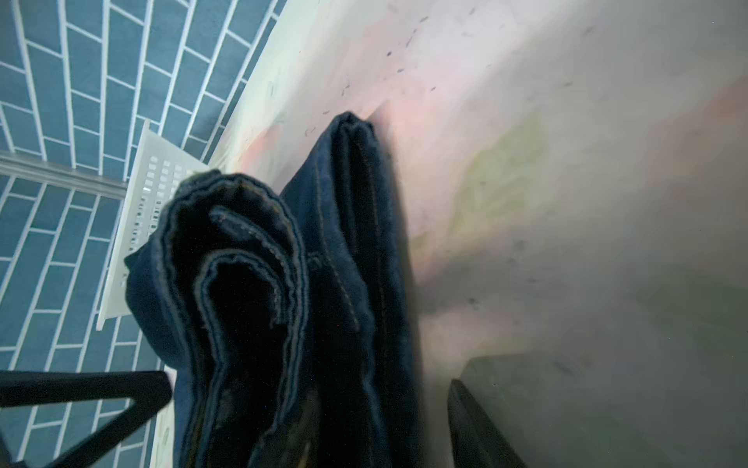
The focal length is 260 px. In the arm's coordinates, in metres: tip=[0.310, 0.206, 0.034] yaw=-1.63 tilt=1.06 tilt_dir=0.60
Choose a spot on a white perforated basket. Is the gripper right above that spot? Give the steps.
White perforated basket: at (162, 164)
Spot straight below the gripper: (415, 385)
Gap right in the image ≈ -0.362 m
Gap up in the image ≈ 0.226 m
Image right, in the arm's axes = (cos(yaw), sin(yaw)) = (cos(-1.63), sin(-1.63)) = (-0.059, -0.998)
Image up, in the arm's axes = (-sin(yaw), cos(yaw)) = (0.998, -0.059)
Move = gap right * image right + gap up * image up = -0.362 * (-0.059, -0.998) + 0.226 * (0.998, -0.059) = (0.247, 0.348) m
New position = tip + move = (0.310, 0.206) + (0.247, 0.348) = (0.557, 0.554) m
Length of the move = sqrt(0.247^2 + 0.348^2) = 0.427 m
Lined up (within 0.02 m)? 0.427 >= 0.02, so no
